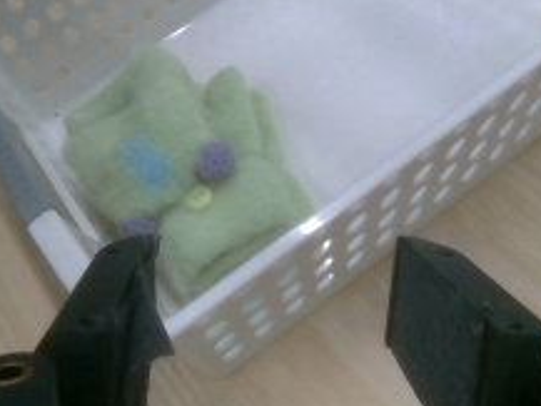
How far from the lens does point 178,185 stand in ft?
0.72

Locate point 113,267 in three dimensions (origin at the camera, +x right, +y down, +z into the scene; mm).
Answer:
(-26, 11, 86)

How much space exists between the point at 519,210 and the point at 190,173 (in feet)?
0.46

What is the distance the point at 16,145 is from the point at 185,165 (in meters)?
0.07

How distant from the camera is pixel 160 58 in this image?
23.8 centimetres

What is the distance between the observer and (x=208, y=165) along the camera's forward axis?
216mm

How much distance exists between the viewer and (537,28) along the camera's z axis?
288 millimetres

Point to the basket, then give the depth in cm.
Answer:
(447, 150), 18.7 cm

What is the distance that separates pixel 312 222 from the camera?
0.16m

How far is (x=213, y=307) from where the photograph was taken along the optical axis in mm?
150

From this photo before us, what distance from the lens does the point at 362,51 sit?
30.0cm

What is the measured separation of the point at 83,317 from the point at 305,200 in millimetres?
183

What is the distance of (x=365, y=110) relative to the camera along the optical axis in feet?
0.92

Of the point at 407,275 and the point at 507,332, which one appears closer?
the point at 507,332

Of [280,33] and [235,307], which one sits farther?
[280,33]

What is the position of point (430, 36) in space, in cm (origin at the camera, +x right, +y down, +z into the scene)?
(8.2, -8.7, 29.7)

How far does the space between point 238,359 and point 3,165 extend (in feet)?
0.38

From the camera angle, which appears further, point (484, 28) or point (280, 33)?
point (280, 33)
